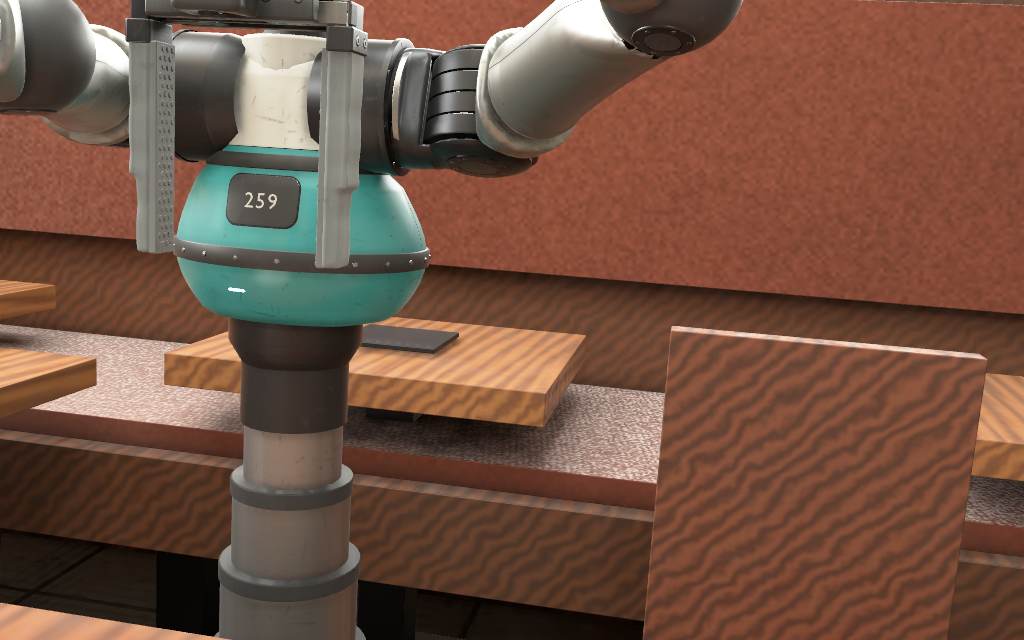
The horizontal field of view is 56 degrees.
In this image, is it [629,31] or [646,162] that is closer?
[629,31]

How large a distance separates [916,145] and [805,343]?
1059 mm

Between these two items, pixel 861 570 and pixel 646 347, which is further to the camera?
pixel 646 347

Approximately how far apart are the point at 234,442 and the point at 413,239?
104.7 cm

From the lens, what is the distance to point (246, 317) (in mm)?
869

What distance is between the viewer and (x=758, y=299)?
2269 mm

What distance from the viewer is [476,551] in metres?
1.689

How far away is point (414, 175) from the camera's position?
7.643ft

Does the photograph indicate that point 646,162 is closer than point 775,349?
No

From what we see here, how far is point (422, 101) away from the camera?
0.831m

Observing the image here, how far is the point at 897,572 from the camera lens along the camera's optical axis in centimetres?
128.9

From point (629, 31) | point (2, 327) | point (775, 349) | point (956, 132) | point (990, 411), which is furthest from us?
point (2, 327)

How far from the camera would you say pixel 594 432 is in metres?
1.957

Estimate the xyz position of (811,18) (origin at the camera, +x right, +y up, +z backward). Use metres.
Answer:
(0.654, 0.658, -2.110)

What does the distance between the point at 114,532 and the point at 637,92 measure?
4.708ft

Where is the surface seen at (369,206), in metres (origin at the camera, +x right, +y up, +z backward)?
(-0.126, 0.100, -0.855)

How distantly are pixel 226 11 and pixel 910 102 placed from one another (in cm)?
198.3

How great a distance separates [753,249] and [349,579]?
1502 millimetres

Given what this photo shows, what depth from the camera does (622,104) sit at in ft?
7.261

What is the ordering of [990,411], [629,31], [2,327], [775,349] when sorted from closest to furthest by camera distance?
1. [629,31]
2. [775,349]
3. [990,411]
4. [2,327]

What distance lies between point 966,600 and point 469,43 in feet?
5.068

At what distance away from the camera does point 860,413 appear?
1268mm

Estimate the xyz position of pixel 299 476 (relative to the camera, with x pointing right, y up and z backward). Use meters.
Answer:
(-0.201, -0.148, -0.914)
